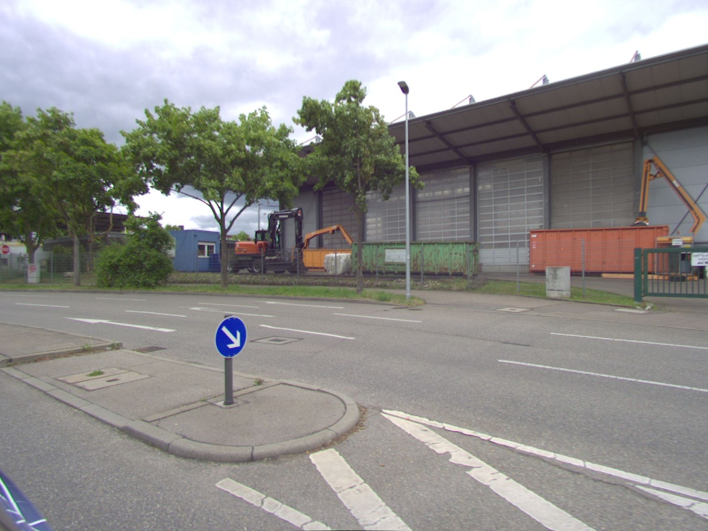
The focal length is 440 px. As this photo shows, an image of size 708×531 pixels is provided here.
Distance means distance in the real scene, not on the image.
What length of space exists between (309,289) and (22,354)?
14043mm

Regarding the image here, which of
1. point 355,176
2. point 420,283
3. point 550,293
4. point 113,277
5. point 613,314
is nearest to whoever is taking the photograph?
point 613,314

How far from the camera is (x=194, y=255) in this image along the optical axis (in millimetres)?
28302

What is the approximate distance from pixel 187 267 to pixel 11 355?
25372 millimetres

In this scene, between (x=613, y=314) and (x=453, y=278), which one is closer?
(x=613, y=314)

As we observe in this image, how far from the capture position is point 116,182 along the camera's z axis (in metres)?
25.5

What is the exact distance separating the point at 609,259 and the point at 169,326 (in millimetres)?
22128

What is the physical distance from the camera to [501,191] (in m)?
30.5

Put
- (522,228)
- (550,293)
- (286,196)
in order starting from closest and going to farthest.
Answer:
(550,293) → (286,196) → (522,228)

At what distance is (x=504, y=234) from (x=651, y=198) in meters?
8.53

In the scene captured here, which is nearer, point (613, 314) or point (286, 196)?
point (613, 314)

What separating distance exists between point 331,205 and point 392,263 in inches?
698

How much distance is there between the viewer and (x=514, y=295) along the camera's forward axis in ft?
58.2

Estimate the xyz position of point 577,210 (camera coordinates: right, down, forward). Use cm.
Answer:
(1390, -333, 2753)

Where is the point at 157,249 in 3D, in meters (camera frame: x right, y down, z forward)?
(-11.31, -0.89, 25.32)

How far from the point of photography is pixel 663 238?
2190 cm

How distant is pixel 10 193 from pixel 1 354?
27.6m

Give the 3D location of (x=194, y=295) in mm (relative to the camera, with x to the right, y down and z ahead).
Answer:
(-7788, 1450, 21526)

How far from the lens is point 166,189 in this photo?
22.3 meters

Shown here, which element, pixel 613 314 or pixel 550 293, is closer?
pixel 613 314

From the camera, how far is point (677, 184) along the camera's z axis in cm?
2255

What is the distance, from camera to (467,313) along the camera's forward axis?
1354 cm

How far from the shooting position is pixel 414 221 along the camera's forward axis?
3459cm
